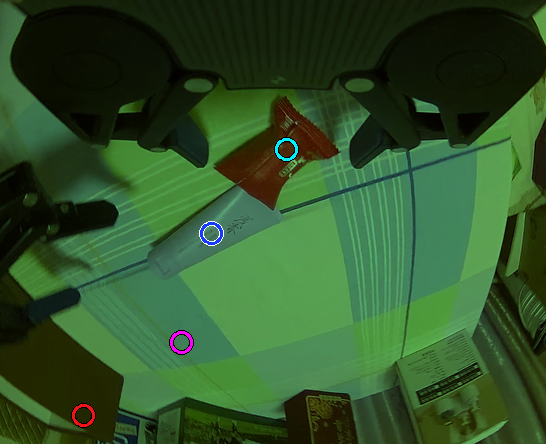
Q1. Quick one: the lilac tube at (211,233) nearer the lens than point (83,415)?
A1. yes

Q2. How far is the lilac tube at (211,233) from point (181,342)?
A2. Roughly 17.7 centimetres.

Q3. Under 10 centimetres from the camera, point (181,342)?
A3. no

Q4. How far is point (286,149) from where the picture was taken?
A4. 16.2 centimetres from the camera.

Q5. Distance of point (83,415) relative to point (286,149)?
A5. Best guess: 40.3 centimetres.

